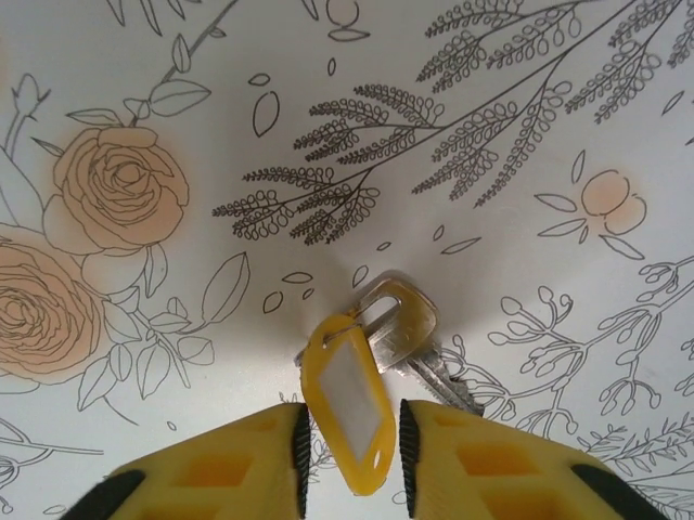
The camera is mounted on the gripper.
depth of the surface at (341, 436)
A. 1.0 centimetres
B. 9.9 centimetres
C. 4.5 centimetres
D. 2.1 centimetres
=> B
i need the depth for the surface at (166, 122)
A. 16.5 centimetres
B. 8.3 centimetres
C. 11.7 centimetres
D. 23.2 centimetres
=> B
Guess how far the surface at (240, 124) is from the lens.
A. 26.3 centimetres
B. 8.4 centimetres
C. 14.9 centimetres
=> B
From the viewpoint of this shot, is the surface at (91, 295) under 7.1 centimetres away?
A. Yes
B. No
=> B
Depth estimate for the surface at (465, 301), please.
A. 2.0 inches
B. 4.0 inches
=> B
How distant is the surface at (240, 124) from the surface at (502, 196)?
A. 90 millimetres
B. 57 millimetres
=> B
